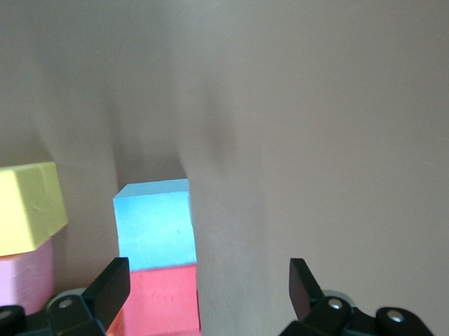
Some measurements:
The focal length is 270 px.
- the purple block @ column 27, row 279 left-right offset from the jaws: 0.152m left.
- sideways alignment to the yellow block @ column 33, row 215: 0.136m left.
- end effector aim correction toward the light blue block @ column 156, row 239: 0.043m left, 0.006m up.
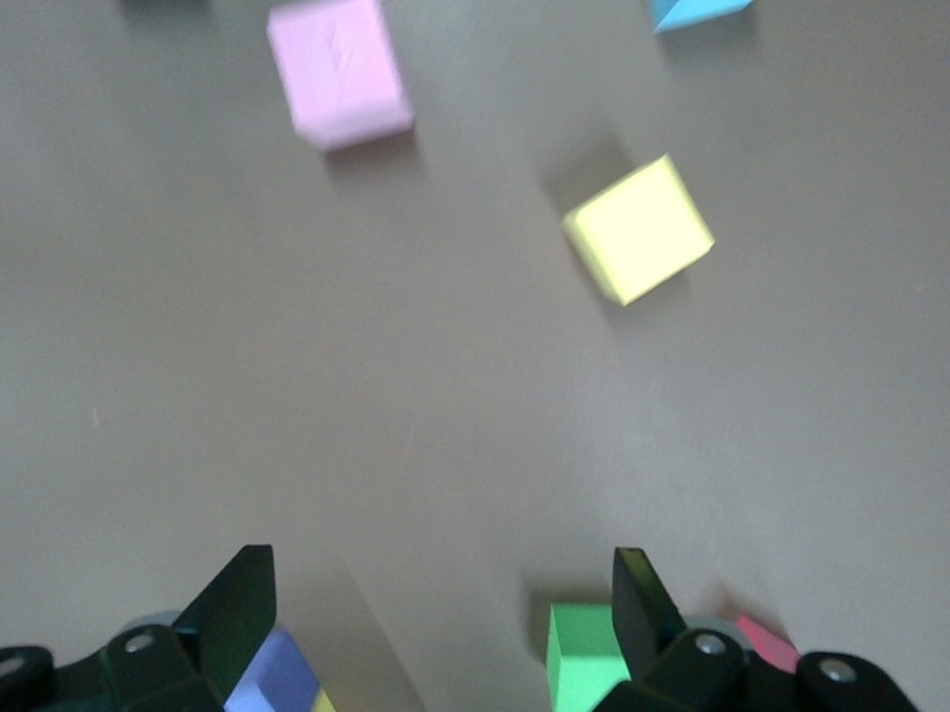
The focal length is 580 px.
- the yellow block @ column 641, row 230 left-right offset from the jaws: 0.105m right.
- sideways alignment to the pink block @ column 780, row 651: 0.243m right.
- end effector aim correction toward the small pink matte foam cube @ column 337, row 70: 0.070m left, 0.213m up.
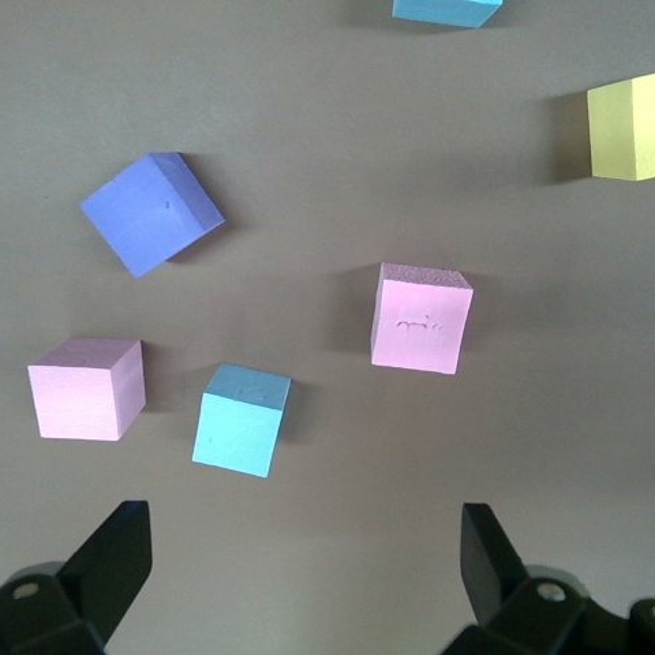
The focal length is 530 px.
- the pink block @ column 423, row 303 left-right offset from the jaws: 0.068m right.
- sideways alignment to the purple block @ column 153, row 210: 0.111m left.
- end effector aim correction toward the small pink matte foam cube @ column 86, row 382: 0.173m left, 0.007m up.
